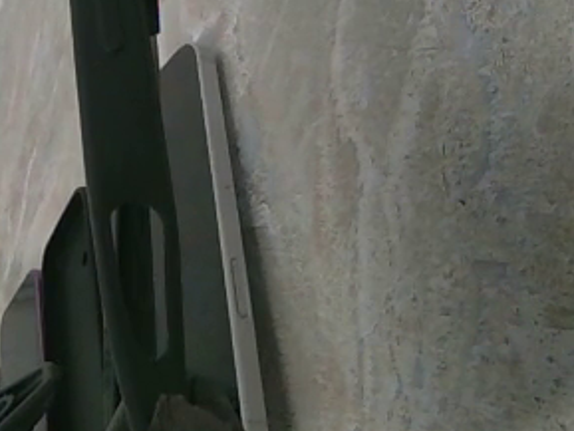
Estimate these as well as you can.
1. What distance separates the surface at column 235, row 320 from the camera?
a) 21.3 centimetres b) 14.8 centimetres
a)
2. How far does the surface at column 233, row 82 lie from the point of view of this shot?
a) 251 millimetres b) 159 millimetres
a)
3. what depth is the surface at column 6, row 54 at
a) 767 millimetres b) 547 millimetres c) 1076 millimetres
b)
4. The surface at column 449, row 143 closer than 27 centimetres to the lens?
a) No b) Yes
b)
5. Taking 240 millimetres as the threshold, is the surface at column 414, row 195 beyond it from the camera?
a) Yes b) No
b)
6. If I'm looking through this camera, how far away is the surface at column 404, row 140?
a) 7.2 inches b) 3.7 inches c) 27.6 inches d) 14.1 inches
a)
